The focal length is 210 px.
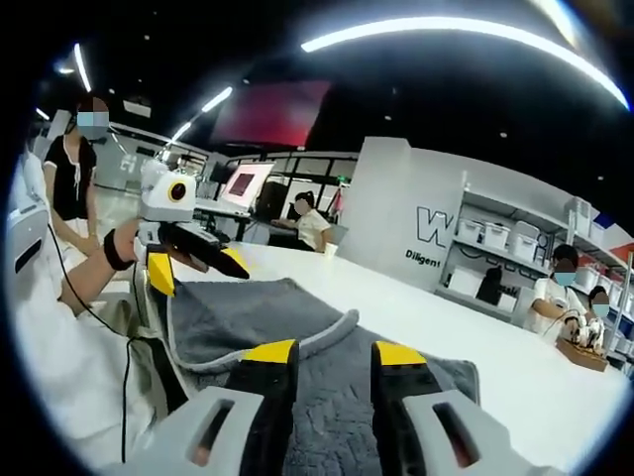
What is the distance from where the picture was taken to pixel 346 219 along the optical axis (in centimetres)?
313.6

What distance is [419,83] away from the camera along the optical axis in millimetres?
1603

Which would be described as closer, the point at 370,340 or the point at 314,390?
the point at 314,390

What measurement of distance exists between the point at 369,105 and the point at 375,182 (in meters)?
1.171

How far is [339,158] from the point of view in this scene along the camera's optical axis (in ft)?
13.763

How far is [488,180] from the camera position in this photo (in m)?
2.175

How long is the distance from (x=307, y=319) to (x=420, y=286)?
2652 millimetres

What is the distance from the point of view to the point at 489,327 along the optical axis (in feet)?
2.034

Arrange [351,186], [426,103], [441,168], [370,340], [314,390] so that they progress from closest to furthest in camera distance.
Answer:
[314,390] → [370,340] → [426,103] → [441,168] → [351,186]

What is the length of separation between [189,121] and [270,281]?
5495 millimetres

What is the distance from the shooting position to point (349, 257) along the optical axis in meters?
3.089

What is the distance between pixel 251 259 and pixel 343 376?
0.513 m

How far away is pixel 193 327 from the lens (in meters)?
0.202

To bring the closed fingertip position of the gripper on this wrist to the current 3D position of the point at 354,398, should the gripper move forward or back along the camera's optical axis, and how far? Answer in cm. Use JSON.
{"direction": "forward", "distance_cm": 5.9}

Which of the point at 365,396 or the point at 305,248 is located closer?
the point at 365,396

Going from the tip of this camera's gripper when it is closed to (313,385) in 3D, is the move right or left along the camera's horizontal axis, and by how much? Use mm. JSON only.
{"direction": "left", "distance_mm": 28}

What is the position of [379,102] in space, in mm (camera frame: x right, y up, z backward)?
(675, 1929, -2226)

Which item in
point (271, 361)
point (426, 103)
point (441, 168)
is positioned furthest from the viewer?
point (441, 168)

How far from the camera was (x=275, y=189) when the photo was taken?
2.973m

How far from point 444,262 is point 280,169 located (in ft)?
15.013

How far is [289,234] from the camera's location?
8.234 ft

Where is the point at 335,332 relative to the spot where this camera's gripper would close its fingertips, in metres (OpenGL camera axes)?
(-0.001, -0.075, -0.177)

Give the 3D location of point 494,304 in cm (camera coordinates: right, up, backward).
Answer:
(188.7, -64.7, -176.2)

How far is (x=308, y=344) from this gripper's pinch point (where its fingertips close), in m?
0.147

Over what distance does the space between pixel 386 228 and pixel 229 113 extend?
2.484 meters

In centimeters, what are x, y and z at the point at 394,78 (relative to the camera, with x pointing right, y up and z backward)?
(73.6, 189.6, -168.4)

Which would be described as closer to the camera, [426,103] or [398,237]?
[426,103]
